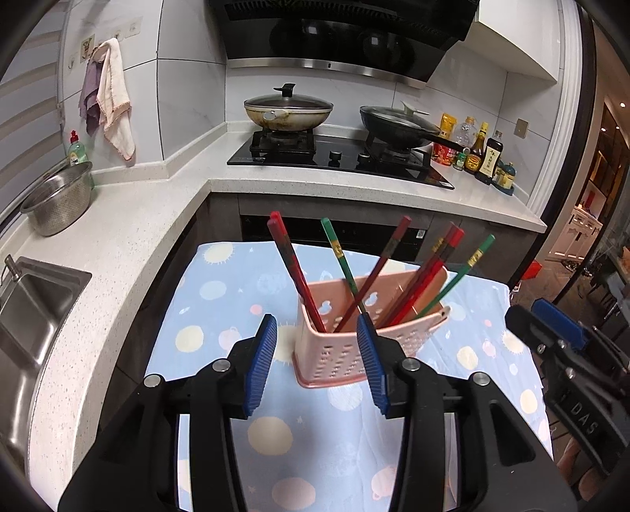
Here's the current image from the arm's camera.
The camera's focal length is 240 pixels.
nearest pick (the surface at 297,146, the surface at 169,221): the surface at 169,221
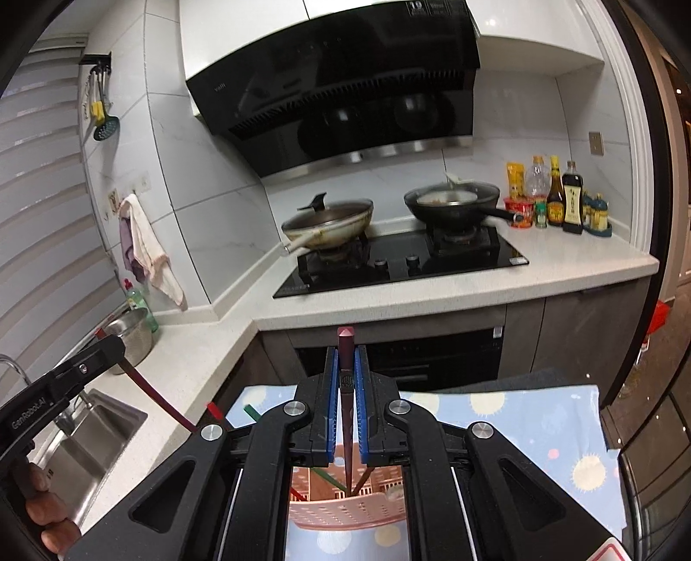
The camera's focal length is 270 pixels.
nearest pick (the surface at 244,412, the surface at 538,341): the surface at 244,412
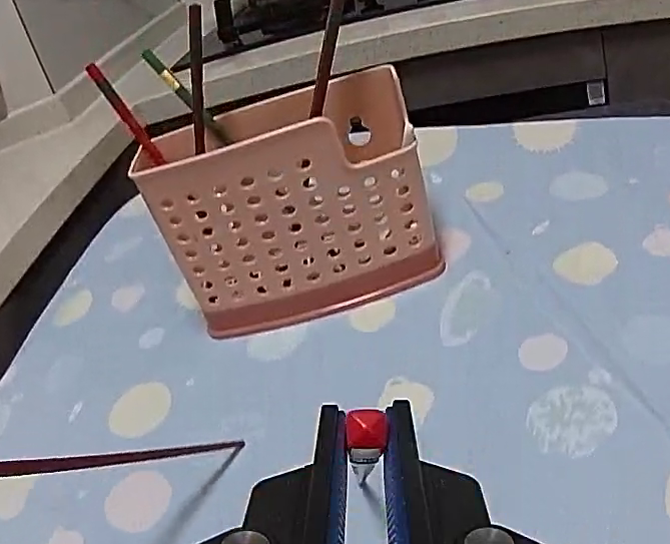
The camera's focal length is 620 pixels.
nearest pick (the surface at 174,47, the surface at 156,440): the surface at 156,440
